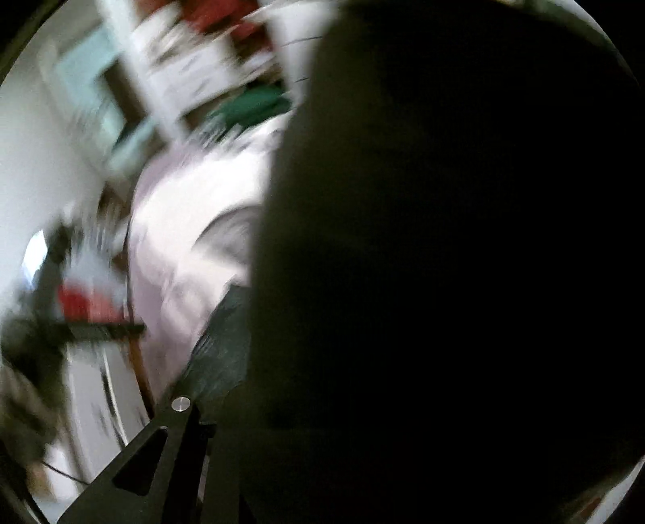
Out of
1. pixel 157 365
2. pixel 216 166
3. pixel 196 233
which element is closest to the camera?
pixel 157 365

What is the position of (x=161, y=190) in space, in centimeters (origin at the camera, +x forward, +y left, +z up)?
(51.5, 39.6, 21.3)

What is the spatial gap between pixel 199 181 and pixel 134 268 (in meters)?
0.23

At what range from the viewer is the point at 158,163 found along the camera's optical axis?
64.6cm

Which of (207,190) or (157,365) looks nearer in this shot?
(157,365)

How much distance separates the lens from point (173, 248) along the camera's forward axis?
377 mm

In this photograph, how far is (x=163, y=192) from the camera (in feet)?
1.65

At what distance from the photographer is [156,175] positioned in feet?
1.94

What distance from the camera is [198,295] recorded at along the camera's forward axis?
1.031ft

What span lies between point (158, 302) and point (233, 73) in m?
1.53

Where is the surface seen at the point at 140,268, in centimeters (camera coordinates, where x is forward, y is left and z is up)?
(38.9, 34.1, 1.2)

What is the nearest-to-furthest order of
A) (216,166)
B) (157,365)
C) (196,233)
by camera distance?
(157,365) < (196,233) < (216,166)

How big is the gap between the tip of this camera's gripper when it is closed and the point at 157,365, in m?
0.29

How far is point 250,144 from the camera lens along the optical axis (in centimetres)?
47.9

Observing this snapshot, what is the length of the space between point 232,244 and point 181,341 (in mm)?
155

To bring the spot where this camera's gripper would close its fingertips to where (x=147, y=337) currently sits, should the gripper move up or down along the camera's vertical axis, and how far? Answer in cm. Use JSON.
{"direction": "down", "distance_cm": 6.0}

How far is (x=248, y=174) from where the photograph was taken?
0.42 meters

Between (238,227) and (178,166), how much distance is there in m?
0.40

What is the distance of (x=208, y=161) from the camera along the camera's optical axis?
50.5 cm

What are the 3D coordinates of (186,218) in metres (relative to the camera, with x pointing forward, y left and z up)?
(0.406, 0.241, 0.104)

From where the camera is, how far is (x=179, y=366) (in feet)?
0.89

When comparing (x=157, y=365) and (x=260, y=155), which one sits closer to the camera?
(x=157, y=365)

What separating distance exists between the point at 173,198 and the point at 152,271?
7.55 inches

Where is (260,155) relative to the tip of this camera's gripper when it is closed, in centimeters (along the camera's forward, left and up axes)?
(31.0, 11.3, 27.0)

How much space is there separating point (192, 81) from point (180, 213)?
1.27m

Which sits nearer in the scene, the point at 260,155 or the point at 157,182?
the point at 260,155
